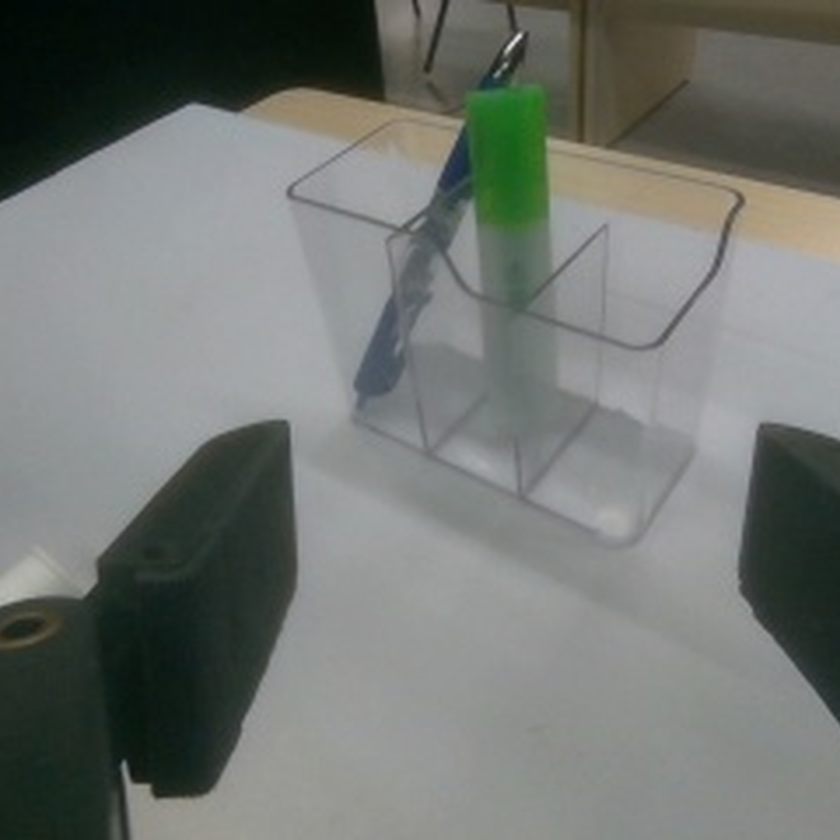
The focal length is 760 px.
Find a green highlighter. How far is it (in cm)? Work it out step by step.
Location: (505, 113)
Opposite edges: (504, 89), (521, 436)
Size in pixels = √((521 − 504)² + (436 − 89)²) = 347 px
Real size ≈ 10.5 cm
Depth = focal length × real size / size in pixels = 760 × 10.5 / 347 = 23.0 cm
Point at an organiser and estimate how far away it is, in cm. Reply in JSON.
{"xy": [540, 393], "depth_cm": 22.5}
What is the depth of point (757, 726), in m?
0.207
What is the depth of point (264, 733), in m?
0.220
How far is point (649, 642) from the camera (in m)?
0.228
